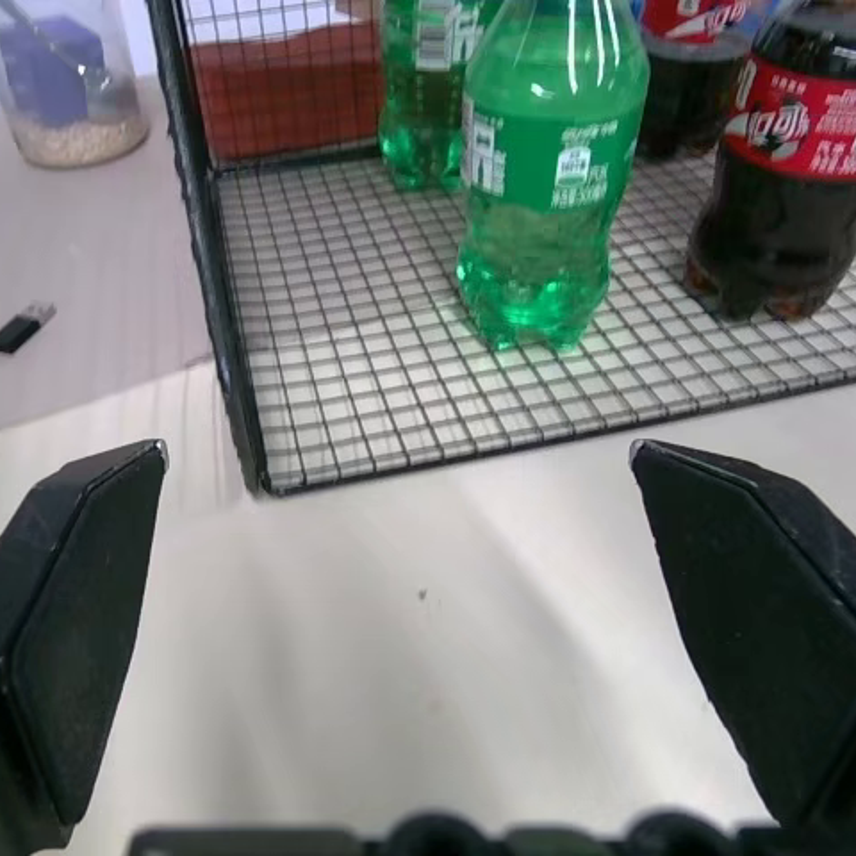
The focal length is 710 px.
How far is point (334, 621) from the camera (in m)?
0.200
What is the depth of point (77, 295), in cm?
33.7
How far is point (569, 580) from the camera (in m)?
0.204
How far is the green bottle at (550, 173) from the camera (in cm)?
24.7
